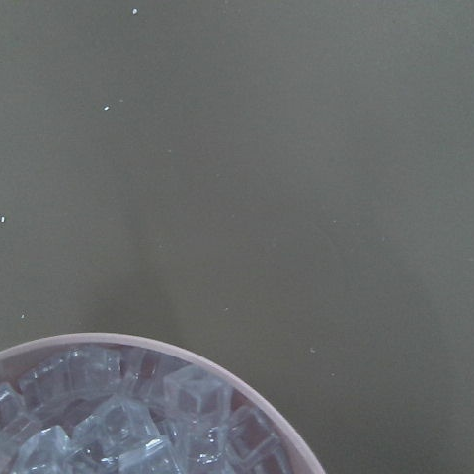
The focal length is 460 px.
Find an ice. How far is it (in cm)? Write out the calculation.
Location: (153, 458)
Endpoints: (121, 455), (175, 455)
Size in pixels = 175 - 121 = 54 px
Physical size ≈ 2.5 cm
Depth = focal length × physical size / size in pixels = 460 × 2.5 / 54 = 21.3 cm
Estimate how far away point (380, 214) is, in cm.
27.2
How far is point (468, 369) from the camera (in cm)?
26.2
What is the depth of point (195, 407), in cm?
20.4
